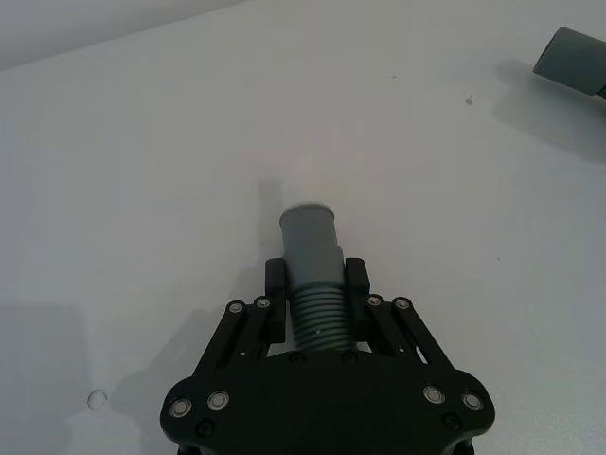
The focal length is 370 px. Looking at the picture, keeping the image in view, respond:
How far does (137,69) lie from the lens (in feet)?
0.83

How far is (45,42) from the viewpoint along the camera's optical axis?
264 mm

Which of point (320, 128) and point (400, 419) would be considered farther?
point (320, 128)

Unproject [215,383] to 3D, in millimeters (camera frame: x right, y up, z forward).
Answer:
(-24, -43, 104)

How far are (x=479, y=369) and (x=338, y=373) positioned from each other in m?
0.09

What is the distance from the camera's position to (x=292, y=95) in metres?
0.24

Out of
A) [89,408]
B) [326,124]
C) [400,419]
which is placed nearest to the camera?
[400,419]

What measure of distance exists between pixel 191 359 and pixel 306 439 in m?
0.09

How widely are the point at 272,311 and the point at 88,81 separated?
0.704ft

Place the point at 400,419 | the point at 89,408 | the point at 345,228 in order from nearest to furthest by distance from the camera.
the point at 400,419 → the point at 89,408 → the point at 345,228

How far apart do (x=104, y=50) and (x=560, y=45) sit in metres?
0.31

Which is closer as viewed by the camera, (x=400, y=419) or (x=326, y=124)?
(x=400, y=419)

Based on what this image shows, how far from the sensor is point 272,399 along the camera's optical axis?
0.10 metres

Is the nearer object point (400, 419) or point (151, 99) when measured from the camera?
point (400, 419)

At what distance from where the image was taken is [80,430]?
0.473 feet

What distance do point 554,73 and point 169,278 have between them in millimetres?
269

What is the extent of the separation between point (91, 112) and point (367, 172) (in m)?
0.18

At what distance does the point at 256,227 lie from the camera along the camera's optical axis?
0.629ft

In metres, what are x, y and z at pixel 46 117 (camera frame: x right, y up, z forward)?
(-0.161, 0.071, 0.233)

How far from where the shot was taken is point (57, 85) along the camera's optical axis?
0.817 feet

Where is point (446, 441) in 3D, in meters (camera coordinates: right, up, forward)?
(0.035, -0.051, 0.089)

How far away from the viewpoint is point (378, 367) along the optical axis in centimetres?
10.7

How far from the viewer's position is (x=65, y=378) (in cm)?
15.3
